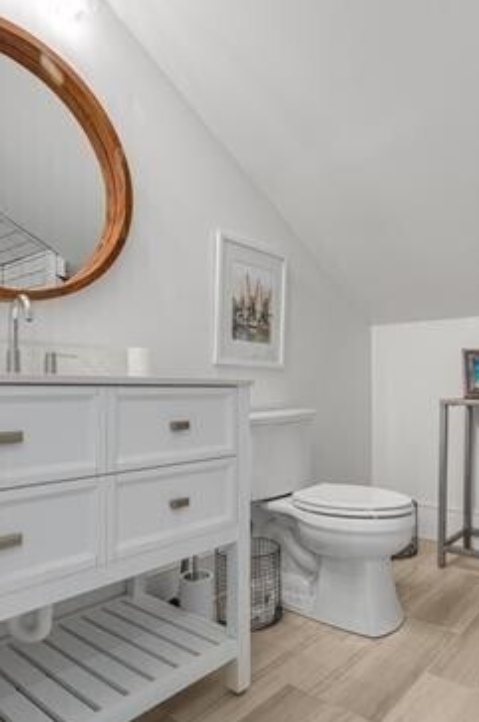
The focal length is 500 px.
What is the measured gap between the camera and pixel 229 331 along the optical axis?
207 cm

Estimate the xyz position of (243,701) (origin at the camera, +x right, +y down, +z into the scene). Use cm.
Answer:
(1, 91, 131)

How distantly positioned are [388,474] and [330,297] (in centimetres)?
107

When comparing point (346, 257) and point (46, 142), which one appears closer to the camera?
point (46, 142)

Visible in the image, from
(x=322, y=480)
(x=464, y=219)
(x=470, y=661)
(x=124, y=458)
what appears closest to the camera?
(x=124, y=458)

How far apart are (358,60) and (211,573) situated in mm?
1769

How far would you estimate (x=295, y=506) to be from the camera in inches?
69.4

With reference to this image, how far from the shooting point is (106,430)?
1.08 metres

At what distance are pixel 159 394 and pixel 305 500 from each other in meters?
0.80

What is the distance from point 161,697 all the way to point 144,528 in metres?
0.40

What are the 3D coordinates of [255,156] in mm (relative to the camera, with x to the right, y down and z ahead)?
(79, -844, 2145)

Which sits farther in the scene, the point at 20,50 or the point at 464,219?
the point at 464,219

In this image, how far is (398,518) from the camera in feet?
5.12

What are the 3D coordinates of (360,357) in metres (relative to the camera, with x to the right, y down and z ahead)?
(0.71, -0.02, 2.83)

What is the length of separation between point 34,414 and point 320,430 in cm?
173

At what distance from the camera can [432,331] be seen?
265cm

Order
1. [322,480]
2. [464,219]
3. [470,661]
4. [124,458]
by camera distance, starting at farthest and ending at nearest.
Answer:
[322,480]
[464,219]
[470,661]
[124,458]

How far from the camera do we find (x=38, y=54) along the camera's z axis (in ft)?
5.17

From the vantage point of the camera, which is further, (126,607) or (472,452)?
(472,452)

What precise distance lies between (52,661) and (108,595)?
1.18 ft

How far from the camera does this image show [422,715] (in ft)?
3.91

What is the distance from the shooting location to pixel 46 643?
4.52 feet

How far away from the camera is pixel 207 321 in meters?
2.02
